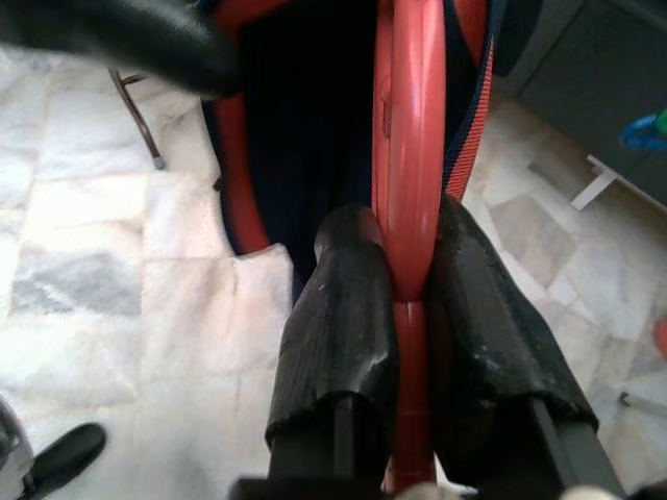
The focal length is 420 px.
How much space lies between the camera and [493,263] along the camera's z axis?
0.065 meters

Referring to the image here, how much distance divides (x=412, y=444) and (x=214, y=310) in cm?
90.1

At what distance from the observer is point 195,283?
0.942m

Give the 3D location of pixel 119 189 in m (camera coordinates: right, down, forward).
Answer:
(-0.534, -0.142, 1.034)

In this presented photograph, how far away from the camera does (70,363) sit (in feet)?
2.619

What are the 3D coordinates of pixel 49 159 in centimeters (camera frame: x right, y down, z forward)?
(-71.0, -21.5, 103.6)

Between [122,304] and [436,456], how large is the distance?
940mm

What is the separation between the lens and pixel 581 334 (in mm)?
1099

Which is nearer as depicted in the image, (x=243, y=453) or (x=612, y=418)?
(x=243, y=453)

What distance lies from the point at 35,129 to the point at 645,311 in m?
1.725

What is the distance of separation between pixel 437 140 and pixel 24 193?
1175mm

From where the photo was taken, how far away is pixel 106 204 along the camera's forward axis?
1.002 meters

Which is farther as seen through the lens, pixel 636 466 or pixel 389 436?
pixel 636 466

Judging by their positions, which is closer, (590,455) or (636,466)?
(590,455)

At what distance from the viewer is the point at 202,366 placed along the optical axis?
84.9cm

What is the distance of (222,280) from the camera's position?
96.1 centimetres

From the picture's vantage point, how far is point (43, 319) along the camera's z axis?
83.0 cm

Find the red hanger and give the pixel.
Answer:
(413,134)
